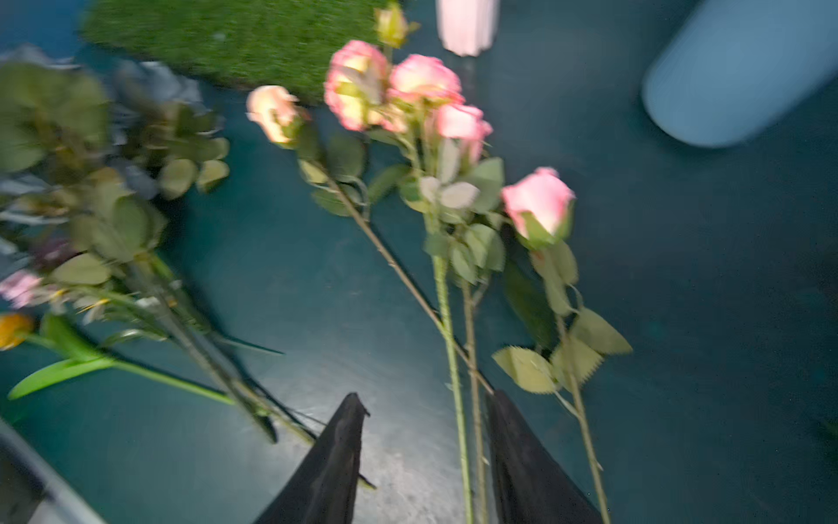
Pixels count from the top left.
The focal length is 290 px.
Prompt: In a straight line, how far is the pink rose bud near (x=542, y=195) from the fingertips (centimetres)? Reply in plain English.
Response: The pink rose bud near (x=542, y=195) lies roughly 19.5 cm from the fingertips.

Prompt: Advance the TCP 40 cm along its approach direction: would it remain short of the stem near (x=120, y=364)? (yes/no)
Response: No.

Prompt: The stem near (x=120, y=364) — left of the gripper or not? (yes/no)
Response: Yes.

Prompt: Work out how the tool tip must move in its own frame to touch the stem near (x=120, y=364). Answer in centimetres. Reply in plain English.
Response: The hand-frame displacement from the fingertips to the stem near (x=120, y=364) is 29.6 cm to the left, 13.8 cm down and 14.5 cm forward.

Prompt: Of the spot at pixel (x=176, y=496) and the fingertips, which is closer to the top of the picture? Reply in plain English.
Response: The fingertips are closer to the top edge than the spot at pixel (x=176, y=496).

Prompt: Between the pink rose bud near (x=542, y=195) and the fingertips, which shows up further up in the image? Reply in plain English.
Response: In the image, the pink rose bud near (x=542, y=195) appears further up.

